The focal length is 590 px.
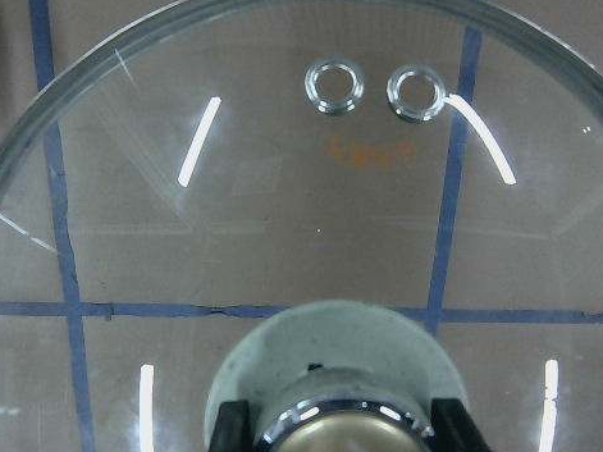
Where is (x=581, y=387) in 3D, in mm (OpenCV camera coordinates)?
(177, 102, 378)

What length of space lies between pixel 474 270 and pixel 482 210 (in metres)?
0.04

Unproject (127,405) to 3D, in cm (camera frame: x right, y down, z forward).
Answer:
(-10.8, 11.1, 36.9)

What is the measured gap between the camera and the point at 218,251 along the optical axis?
360 millimetres

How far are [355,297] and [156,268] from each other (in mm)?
127

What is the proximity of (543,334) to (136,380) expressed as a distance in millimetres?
259

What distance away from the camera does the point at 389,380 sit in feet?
0.48

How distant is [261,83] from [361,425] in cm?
21.7

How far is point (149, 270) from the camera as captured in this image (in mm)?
358

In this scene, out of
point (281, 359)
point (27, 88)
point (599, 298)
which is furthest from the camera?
point (599, 298)

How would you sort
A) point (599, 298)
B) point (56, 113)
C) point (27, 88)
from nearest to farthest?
point (56, 113) → point (27, 88) → point (599, 298)

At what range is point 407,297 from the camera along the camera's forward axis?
15.31 inches

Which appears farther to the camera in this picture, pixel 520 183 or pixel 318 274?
pixel 318 274

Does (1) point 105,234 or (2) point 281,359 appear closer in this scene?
(2) point 281,359

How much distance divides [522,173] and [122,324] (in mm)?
258

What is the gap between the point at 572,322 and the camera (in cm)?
38.1

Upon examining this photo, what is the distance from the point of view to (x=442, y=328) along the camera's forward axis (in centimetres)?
39.1

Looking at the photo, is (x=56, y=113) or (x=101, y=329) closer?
(x=56, y=113)

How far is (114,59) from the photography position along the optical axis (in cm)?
19.3

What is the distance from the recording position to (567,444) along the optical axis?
0.37 m

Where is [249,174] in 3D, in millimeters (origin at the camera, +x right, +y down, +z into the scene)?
(-30, -29, 338)

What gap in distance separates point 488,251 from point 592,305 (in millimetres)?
75

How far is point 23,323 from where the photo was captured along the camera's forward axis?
350 mm
